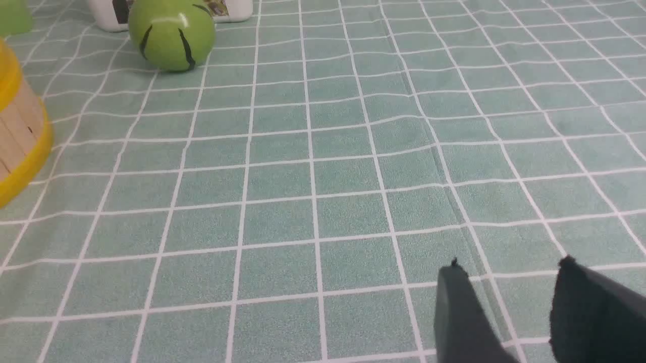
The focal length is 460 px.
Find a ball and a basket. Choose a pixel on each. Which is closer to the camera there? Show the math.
Ball: at (171, 26), depth ≈ 40.2 cm
Basket: at (25, 127), depth ≈ 33.7 cm
Comparison: 33.7 < 40.2
Answer: basket
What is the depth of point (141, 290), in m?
0.26
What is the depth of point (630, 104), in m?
0.38
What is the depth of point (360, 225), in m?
0.29
